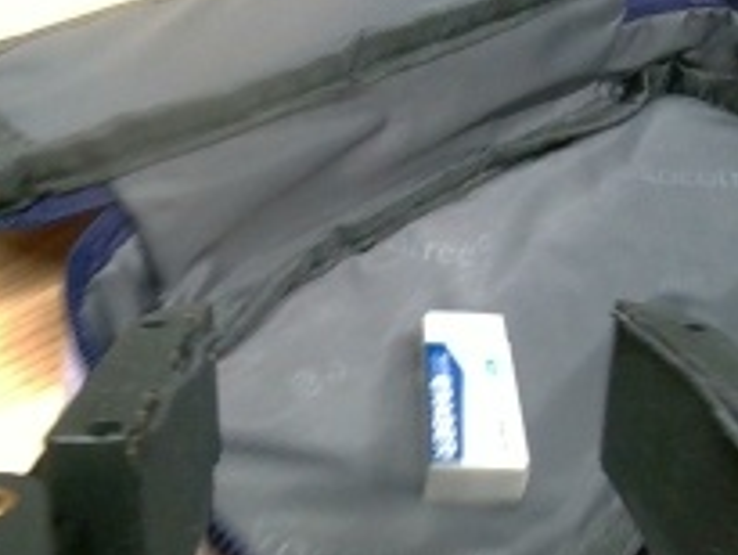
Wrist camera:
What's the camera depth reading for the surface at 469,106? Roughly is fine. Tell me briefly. That's 0.21 m.
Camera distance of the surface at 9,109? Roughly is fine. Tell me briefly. It's about 0.18 m away.
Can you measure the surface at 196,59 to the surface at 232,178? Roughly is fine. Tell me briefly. The distance is about 0.04 m.
